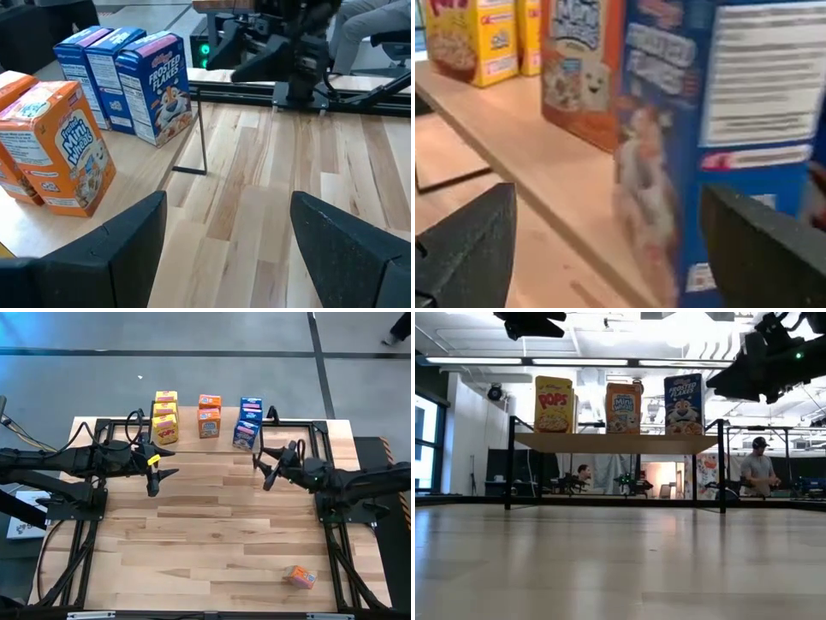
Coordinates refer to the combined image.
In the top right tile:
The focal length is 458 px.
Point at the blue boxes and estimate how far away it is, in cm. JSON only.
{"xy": [729, 121], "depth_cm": 13.4}
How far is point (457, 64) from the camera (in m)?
0.39
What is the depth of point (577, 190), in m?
0.25
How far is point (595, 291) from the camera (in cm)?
37.6
